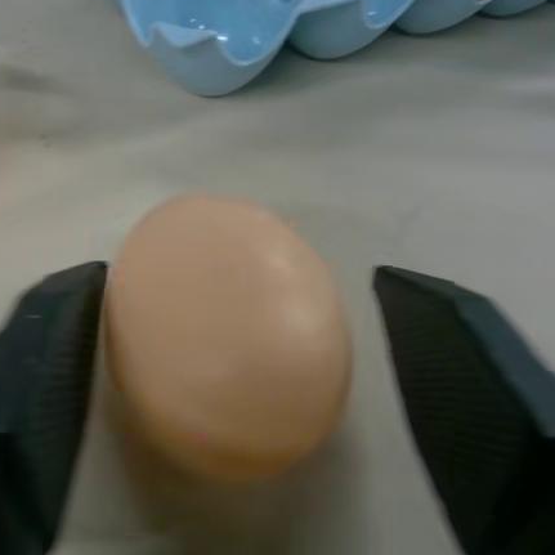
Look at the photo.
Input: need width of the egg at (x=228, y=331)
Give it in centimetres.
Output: 4.1 cm
